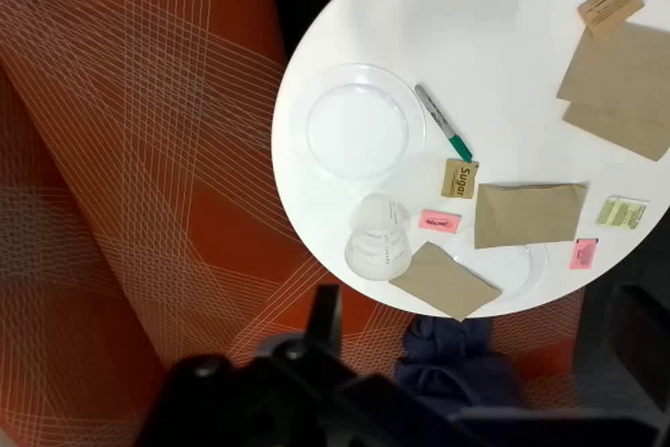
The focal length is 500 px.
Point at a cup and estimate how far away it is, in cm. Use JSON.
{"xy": [378, 241], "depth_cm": 70.6}
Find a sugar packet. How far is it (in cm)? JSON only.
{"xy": [460, 179], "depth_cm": 74.0}
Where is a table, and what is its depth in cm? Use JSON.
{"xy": [519, 74], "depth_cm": 65.0}
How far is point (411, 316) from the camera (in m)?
1.256
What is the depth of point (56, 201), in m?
1.012
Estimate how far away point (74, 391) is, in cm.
111.3
